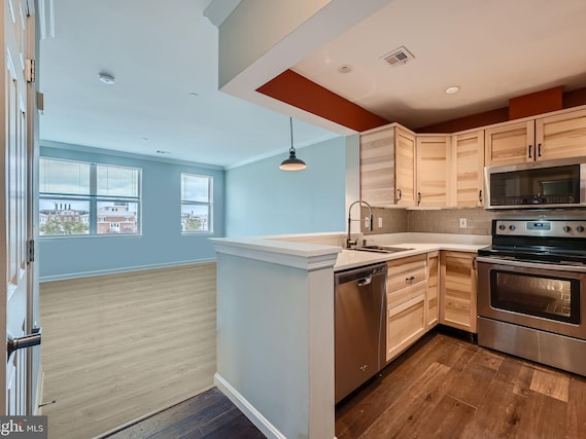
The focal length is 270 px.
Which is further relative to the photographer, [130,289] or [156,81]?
[130,289]

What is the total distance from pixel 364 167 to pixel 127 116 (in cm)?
327

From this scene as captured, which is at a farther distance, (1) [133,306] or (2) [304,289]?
(1) [133,306]

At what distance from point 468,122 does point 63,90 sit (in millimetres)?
4649

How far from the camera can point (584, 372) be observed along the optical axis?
1923 mm

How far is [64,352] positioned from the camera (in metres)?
2.51

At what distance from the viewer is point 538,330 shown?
213 cm

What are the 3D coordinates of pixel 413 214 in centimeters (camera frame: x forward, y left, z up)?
(363, -167, 7)

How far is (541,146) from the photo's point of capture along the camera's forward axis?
2394mm

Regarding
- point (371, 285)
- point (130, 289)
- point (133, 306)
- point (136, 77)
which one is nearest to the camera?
point (371, 285)

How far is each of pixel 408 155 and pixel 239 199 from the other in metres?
4.73

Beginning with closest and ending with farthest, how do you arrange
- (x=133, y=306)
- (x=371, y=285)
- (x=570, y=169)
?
1. (x=371, y=285)
2. (x=570, y=169)
3. (x=133, y=306)

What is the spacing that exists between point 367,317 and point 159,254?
575cm

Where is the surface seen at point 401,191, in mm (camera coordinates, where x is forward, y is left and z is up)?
(2846, -1172, 299)

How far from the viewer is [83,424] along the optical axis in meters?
1.68

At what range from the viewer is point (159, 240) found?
6.34 m

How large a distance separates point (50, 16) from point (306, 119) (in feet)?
6.31

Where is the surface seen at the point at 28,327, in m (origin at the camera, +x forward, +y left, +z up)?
(1.29, 1.20, -0.49)

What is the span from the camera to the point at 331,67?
228 cm

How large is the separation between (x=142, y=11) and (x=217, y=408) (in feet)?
8.74

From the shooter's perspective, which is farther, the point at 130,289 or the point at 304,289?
the point at 130,289

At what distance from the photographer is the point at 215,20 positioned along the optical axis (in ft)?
6.13

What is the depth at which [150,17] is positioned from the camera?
6.19 ft
